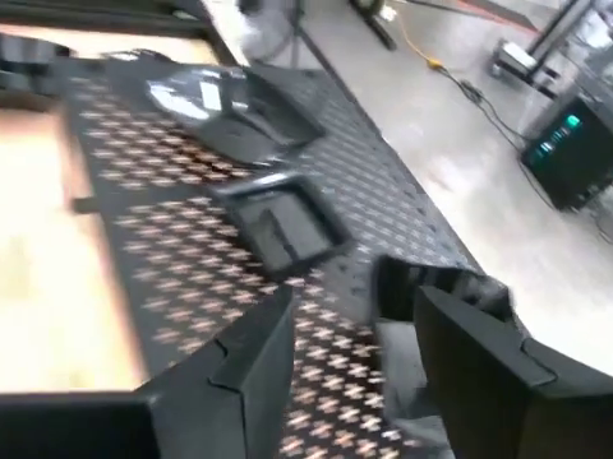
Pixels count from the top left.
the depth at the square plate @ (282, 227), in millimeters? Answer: Depth: 233mm.
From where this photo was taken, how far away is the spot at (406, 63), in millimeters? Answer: It's roughly 2777mm from the lens.
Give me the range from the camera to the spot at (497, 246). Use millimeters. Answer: Its depth is about 1911mm.
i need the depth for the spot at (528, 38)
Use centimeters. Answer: About 365.0cm from the camera.
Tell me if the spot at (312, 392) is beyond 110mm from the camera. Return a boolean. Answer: true
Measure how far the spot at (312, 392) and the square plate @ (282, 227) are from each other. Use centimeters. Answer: Straight line: 8.8cm.
